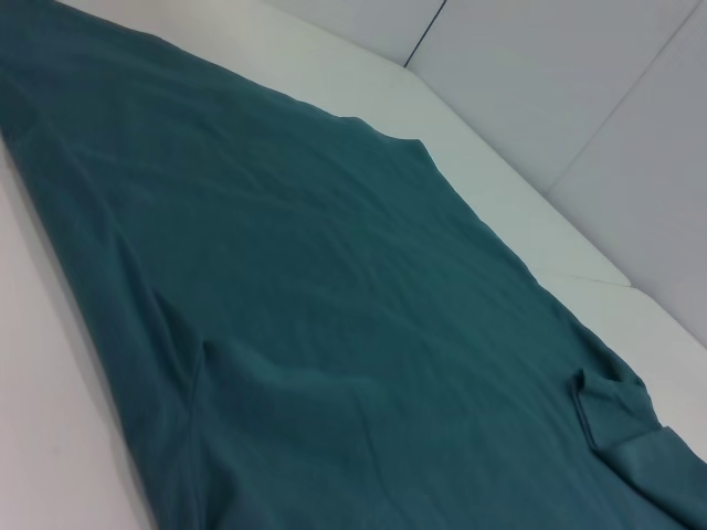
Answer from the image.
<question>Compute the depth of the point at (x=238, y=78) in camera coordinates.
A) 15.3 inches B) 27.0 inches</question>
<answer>B) 27.0 inches</answer>
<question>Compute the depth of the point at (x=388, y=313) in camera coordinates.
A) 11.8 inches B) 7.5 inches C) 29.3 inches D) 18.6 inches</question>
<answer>D) 18.6 inches</answer>
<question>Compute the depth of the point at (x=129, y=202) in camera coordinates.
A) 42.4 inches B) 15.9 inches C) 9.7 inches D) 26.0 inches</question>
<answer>B) 15.9 inches</answer>
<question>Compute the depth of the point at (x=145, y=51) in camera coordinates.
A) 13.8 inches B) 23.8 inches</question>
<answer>B) 23.8 inches</answer>
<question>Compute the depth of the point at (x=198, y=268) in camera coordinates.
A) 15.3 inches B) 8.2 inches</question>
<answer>A) 15.3 inches</answer>
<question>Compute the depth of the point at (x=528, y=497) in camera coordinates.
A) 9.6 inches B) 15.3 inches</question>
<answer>B) 15.3 inches</answer>
